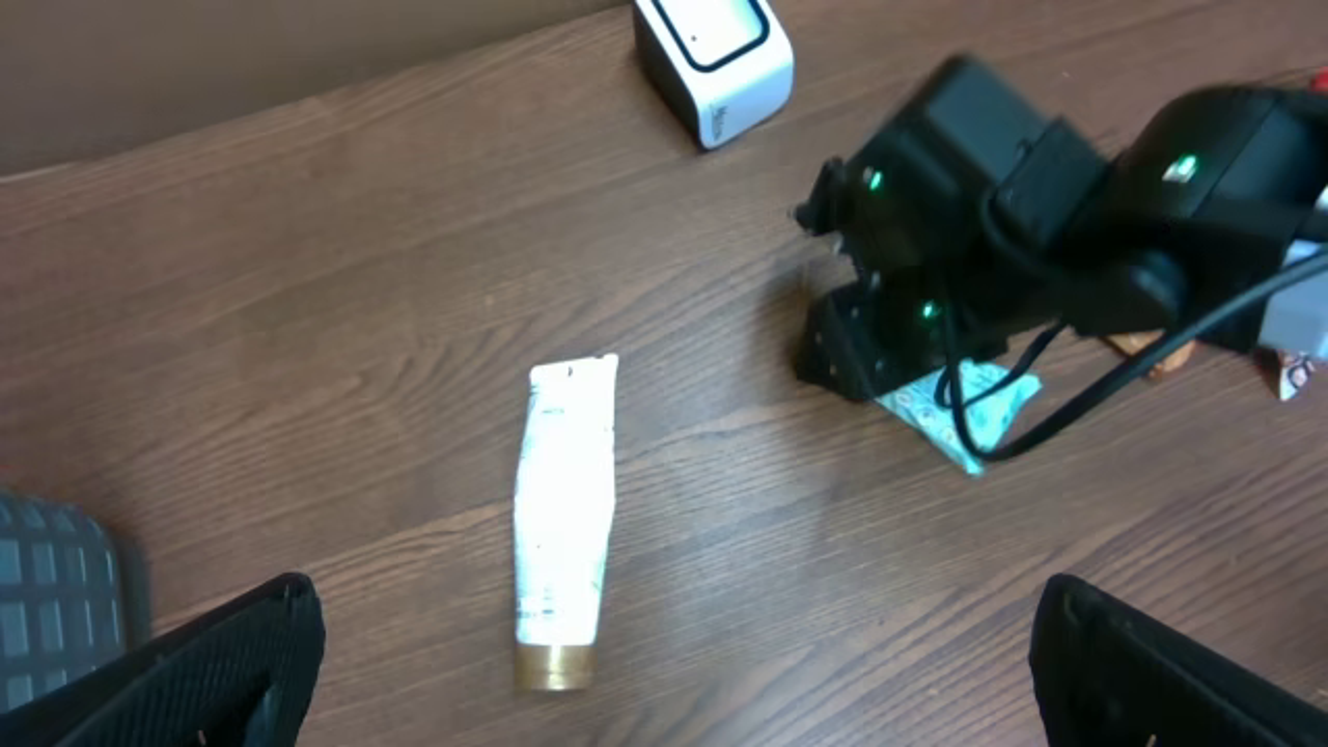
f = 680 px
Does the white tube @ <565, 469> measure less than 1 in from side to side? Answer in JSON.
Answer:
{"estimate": false}
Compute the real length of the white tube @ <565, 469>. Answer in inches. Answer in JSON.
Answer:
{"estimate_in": 8.5}
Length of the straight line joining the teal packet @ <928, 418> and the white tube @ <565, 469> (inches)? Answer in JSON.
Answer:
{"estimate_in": 10.1}
